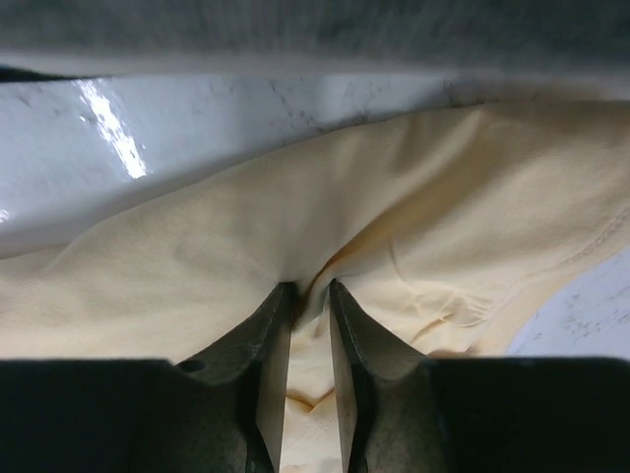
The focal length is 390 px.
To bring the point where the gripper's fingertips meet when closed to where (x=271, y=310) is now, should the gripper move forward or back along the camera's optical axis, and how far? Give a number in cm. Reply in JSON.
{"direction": "back", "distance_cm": 3.5}

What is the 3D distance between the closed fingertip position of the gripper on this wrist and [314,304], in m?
0.007

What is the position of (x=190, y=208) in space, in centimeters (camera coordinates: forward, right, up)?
(11.8, -3.8, 0.9)

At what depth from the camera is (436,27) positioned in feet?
0.310

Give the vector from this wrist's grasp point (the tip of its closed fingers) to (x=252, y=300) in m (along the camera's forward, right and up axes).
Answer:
(0.001, -0.022, -0.004)

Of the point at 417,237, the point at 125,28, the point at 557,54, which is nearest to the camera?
the point at 125,28

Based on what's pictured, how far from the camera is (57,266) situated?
0.128m

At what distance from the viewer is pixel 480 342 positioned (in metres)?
0.191

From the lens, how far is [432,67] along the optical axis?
103 millimetres

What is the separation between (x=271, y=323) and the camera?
106 millimetres

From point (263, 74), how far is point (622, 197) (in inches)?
4.93

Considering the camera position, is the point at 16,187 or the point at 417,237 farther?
the point at 417,237

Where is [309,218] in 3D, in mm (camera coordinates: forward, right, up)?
(127, -1, 6)

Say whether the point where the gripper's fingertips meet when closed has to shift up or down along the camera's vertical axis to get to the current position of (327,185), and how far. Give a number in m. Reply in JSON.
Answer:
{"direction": "up", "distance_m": 0.037}

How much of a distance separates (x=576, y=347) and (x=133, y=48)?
28.2 cm

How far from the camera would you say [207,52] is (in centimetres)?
9.0

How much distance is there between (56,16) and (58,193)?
4.7 centimetres

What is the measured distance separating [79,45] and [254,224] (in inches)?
2.54

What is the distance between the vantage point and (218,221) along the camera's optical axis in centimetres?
12.2

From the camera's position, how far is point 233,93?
9.7 centimetres

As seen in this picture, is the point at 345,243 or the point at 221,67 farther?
the point at 345,243

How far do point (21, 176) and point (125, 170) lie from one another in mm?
27

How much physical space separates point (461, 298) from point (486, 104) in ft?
0.268

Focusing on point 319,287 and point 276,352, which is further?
point 319,287

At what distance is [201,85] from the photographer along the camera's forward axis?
3.74 inches

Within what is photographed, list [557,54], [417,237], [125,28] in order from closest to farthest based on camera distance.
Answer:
1. [125,28]
2. [557,54]
3. [417,237]

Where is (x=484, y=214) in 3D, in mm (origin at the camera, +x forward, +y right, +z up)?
(130, 58, 8)
